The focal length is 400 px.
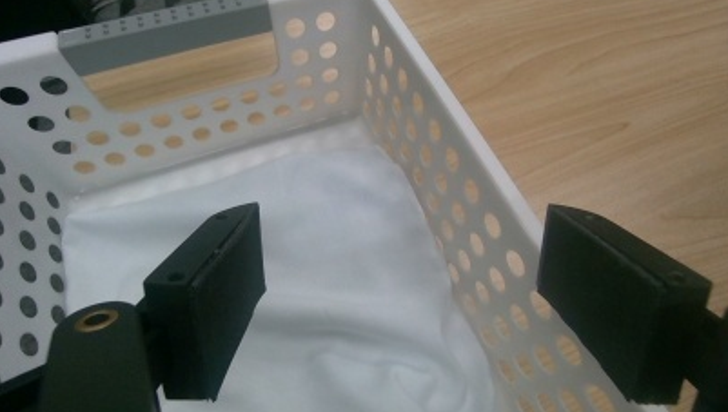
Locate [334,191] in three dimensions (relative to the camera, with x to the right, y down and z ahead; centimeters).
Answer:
(-1.3, -0.6, 17.1)

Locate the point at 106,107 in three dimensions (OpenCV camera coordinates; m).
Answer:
(-0.111, -0.042, 0.170)

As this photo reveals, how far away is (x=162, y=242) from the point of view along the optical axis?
170mm

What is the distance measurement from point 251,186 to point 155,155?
64mm

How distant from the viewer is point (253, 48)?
253mm

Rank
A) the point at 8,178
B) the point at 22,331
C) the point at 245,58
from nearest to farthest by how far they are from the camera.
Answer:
the point at 22,331, the point at 8,178, the point at 245,58

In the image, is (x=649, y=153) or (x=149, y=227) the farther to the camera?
(x=649, y=153)

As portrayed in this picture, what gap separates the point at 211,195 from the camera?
6.74 inches

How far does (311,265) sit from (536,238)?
9.4 centimetres

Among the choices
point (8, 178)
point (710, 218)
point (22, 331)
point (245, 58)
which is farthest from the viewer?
point (245, 58)

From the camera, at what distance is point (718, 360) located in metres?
0.060

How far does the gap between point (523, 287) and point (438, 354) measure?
4.4 cm

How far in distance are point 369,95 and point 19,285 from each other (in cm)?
16.4

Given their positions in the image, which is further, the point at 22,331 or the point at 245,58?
the point at 245,58

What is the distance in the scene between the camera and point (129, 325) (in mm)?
62

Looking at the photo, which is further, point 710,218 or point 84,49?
point 710,218

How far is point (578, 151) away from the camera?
221mm

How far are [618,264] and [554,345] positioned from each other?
3.8 centimetres

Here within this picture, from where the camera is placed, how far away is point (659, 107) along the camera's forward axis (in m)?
0.238

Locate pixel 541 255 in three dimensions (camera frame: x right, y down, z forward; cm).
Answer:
(4.2, 1.2, 9.3)

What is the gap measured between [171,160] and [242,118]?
1.69 inches

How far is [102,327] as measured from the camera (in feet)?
0.203

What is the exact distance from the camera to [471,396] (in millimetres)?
147
